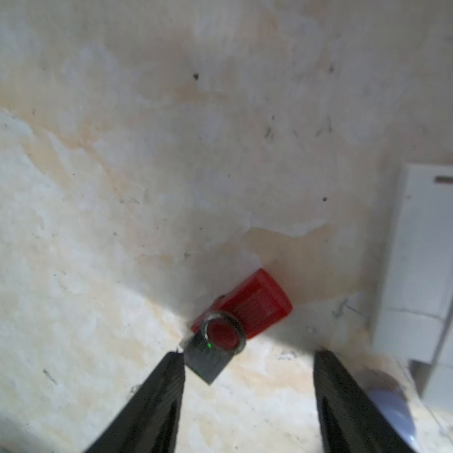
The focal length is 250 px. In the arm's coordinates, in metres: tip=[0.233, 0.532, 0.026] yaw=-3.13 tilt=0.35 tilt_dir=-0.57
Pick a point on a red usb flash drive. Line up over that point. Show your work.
Red usb flash drive: pixel (245, 310)
Going straight down, the gripper lands at: (246, 348)
Error right in the image ≈ 0.000 m
Error up in the image ≈ 0.019 m
Image right, in the arm's axes = (cos(yaw), sin(yaw)) = (cos(-3.13), sin(-3.13)) = (-1.000, -0.012)
Image up, in the arm's axes = (-sin(yaw), cos(yaw)) = (0.012, -1.000)
Move = error right * image right + error up * image up = 0.000 * (-1.000, -0.012) + 0.019 * (0.012, -1.000) = (0.000, -0.019) m
Goal = tip + move = (0.233, 0.532) + (0.000, -0.019) = (0.233, 0.513) m
Length of the move = sqrt(0.000^2 + (-0.019)^2) = 0.019 m
Lined up already (within 0.02 m)? 0.019 < 0.02, so yes
